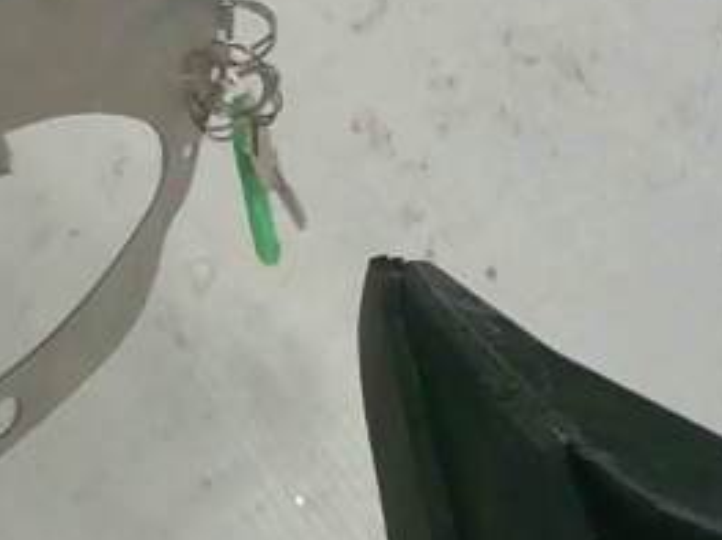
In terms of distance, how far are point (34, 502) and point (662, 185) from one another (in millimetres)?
231

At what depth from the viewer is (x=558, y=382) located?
0.104 meters

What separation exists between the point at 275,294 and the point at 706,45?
7.07 inches

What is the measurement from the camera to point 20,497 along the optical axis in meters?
0.373

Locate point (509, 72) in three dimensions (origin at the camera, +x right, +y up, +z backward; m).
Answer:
(0.052, 0.072, -0.437)

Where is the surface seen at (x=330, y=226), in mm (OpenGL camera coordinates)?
(-11, 15, -411)

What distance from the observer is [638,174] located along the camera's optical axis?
0.420 meters

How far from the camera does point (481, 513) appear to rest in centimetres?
10.1

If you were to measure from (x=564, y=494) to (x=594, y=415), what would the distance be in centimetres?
1.7

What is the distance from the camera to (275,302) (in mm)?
400

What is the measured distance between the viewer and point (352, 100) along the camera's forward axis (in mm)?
433

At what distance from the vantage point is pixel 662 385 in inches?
15.31

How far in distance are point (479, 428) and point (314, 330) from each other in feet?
0.974

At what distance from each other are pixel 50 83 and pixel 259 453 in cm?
20.9

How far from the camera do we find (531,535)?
8.8cm

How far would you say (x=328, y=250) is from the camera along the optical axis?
408mm

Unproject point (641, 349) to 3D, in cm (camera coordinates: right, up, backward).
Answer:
(8.5, -2.4, -39.3)

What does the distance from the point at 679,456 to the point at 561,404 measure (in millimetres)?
11
